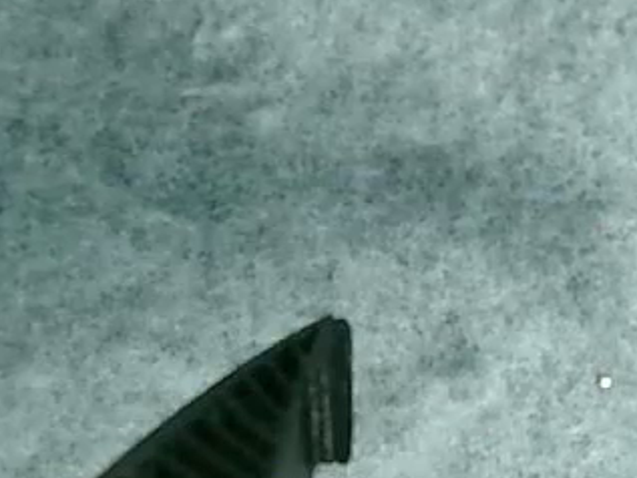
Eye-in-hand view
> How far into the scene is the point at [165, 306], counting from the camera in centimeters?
Approx. 15.5 cm.
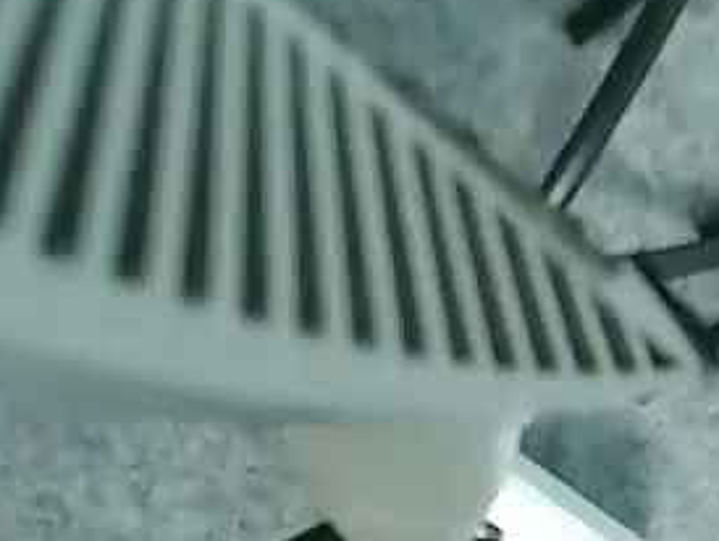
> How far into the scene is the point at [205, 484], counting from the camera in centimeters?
Approx. 19.5 cm.
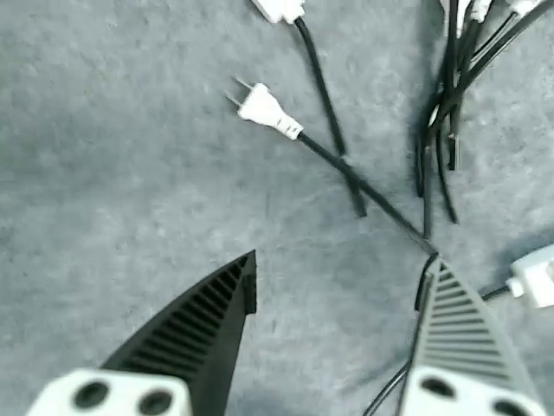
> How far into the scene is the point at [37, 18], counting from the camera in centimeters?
Approx. 25.9 cm.
